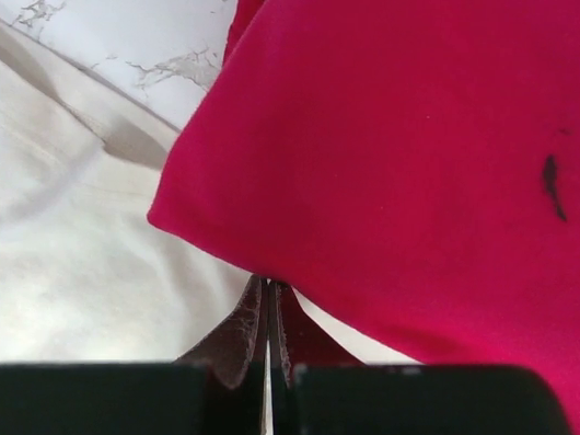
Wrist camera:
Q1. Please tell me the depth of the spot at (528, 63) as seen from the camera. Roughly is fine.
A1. 11 centimetres.

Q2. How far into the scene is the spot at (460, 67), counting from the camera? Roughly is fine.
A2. 11 centimetres.

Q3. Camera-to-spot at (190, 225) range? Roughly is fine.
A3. 13 centimetres.

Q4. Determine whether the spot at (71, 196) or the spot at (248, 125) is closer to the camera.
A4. The spot at (248, 125).

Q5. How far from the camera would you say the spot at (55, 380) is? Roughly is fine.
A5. 3 centimetres.

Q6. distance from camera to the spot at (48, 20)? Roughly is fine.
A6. 21 centimetres.

